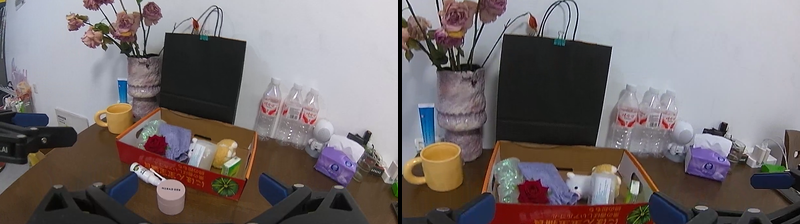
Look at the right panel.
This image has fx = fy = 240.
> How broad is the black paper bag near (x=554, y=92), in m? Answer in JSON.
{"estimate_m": 0.255}
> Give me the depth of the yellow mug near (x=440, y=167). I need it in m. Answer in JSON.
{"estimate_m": 0.448}
